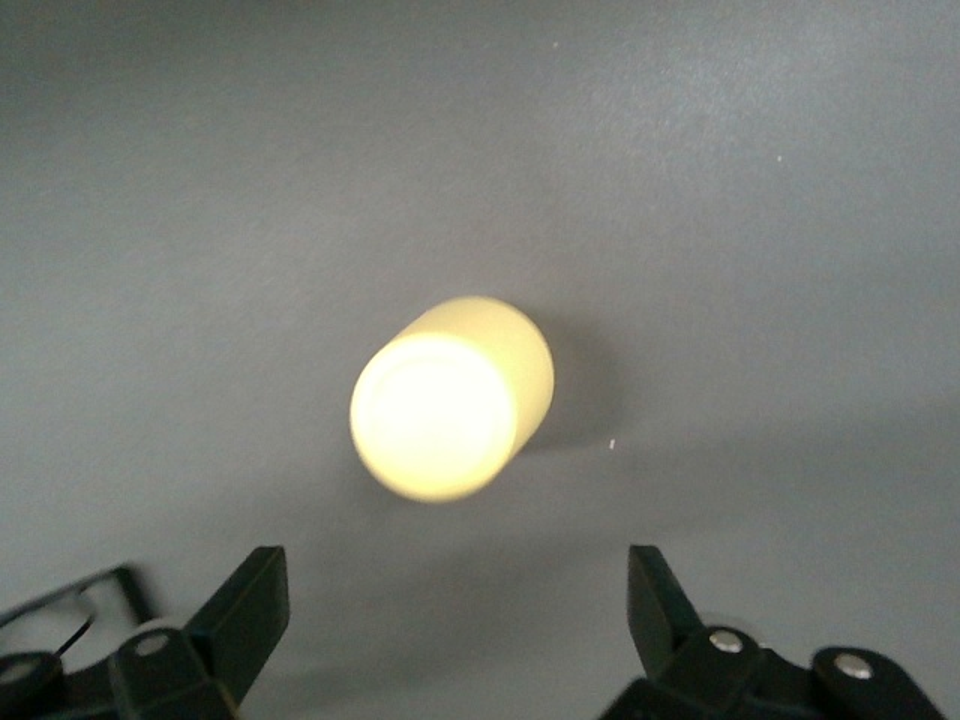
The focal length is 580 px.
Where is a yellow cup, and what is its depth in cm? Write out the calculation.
Position in the image: (455, 396)
Endpoints: (394, 339), (512, 457)
Size in the image = √((512 − 394)² + (457 − 339)²) = 167 px
Physical size ≈ 5.5 cm
Depth = focal length × physical size / size in the image = 580 × 5.5 / 167 = 19.1 cm
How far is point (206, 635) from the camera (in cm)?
11.4
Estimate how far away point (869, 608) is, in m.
0.268
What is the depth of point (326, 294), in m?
0.275
